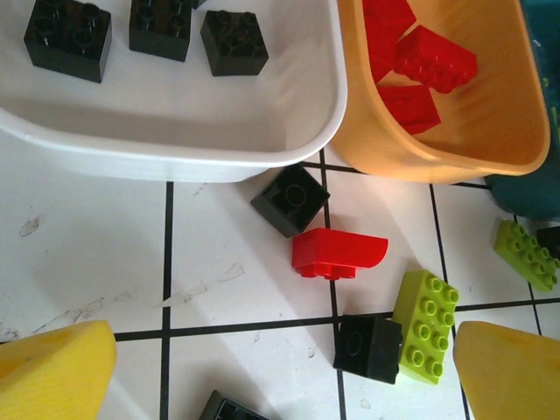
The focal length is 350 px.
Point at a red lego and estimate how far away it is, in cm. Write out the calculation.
Pixel: (331, 254)
Edges: (293, 250), (380, 260)
Apparent size = √((380 − 293)² + (260 − 250)²) = 88 px
True size ≈ 5.1 cm
Depth = focal length × true size ÷ apparent size = 350 × 5.1 ÷ 88 = 20.3 cm
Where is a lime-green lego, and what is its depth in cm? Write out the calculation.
Pixel: (426, 301)
Edges: (410, 376), (433, 275)
Apparent size = √((433 − 410)² + (376 − 275)²) = 104 px
True size ≈ 6.4 cm
Depth = focal length × true size ÷ apparent size = 350 × 6.4 ÷ 104 = 21.5 cm
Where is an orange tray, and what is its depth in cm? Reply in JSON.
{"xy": [493, 130], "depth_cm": 27.1}
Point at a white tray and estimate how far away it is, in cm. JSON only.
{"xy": [160, 120], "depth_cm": 19.4}
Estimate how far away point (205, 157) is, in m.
0.133
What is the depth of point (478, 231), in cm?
28.5
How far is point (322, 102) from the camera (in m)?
0.178
